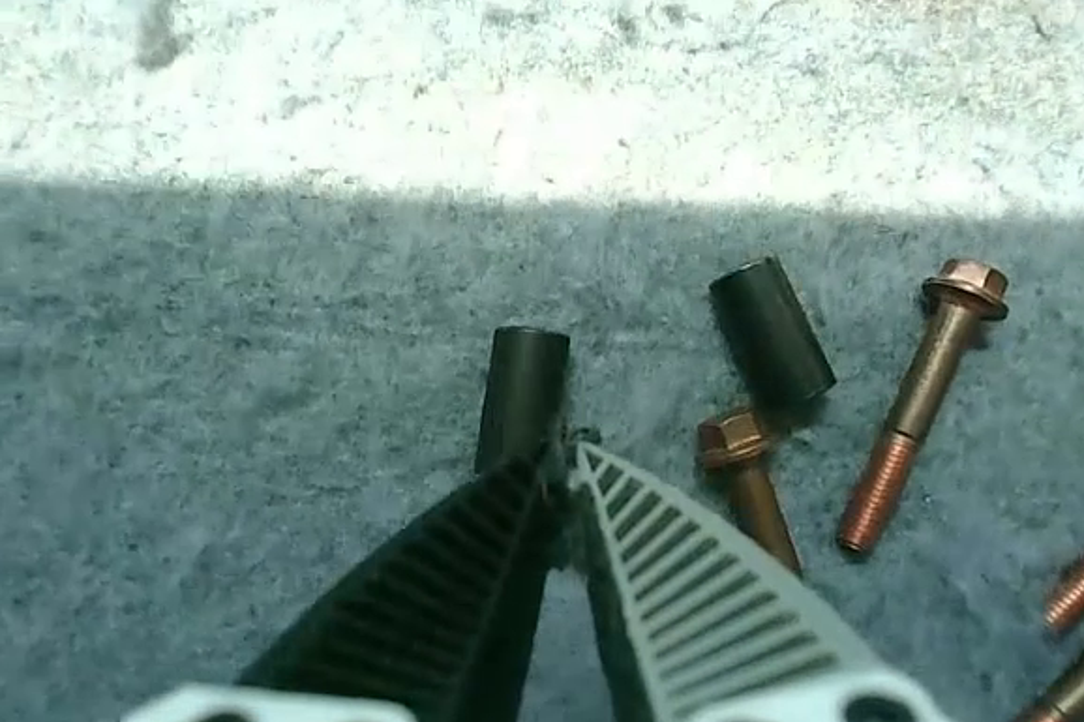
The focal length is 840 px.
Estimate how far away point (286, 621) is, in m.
0.191
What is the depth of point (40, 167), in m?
0.206
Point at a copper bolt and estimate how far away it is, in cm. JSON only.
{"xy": [964, 295], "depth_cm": 20.1}
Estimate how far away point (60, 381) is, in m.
0.197
